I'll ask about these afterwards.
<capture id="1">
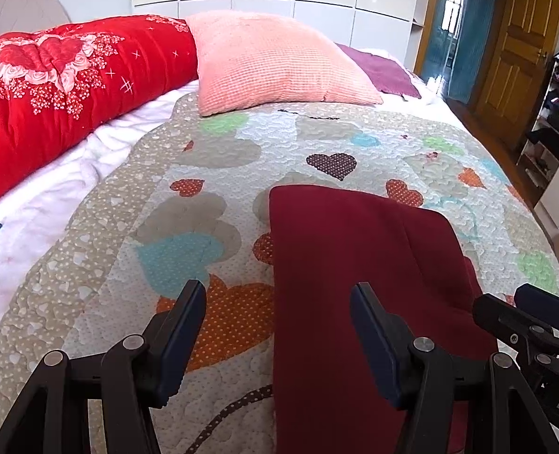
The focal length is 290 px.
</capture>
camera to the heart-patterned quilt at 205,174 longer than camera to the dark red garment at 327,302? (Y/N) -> Y
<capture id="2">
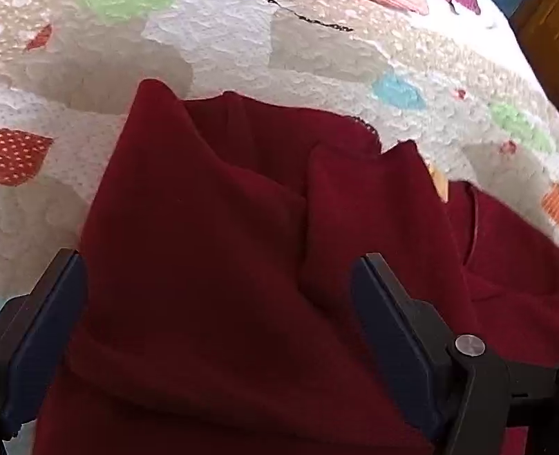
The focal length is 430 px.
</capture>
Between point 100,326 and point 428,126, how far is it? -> 12 inches
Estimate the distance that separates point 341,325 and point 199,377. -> 3 inches
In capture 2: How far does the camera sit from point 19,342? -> 3 inches
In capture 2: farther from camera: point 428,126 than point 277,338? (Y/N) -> Y
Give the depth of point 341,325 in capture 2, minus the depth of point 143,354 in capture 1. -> 5 inches
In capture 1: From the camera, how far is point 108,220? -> 12 inches
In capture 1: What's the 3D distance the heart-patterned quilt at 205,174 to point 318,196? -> 7 inches
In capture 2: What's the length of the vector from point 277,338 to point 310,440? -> 2 inches
